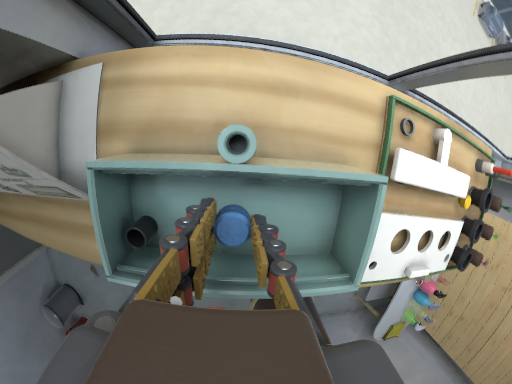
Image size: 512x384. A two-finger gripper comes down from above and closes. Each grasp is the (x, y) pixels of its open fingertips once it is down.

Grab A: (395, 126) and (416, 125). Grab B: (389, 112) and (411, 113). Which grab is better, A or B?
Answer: A

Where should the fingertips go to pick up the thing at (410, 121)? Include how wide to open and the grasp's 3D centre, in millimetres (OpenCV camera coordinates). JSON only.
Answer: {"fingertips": [[397, 118], [414, 135]], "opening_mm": 43, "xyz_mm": [215, -92, 232]}

